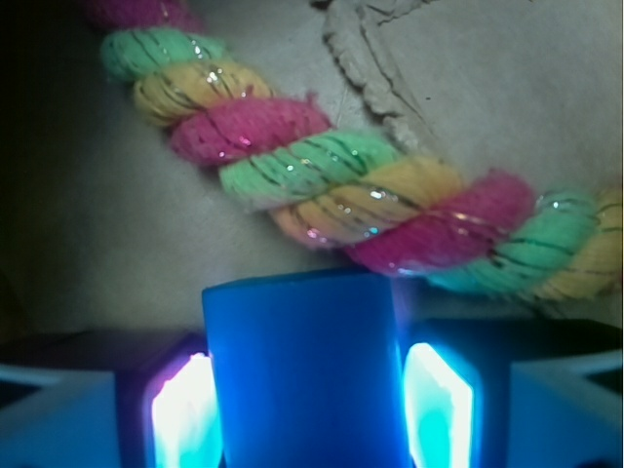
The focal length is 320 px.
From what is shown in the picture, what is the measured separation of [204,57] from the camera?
0.062 m

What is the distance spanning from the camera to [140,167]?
0.068 m

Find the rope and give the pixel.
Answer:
[331, 185]

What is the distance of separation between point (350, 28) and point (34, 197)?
0.078m

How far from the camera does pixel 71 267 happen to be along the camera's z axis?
69mm

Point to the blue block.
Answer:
[304,370]

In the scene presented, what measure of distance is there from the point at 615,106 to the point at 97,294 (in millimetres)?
123

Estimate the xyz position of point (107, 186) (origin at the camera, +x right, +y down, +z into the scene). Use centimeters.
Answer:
(-4.1, -1.1, 6.9)

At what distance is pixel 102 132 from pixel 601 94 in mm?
111

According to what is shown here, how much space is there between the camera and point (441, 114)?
0.064 metres

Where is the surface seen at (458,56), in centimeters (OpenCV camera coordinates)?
(3.4, -3.8, 6.4)

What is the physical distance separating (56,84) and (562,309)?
0.120 m

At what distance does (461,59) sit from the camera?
6.4 centimetres

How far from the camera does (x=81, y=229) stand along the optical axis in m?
0.069

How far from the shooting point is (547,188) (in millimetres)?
63

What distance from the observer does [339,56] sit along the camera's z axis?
64 mm
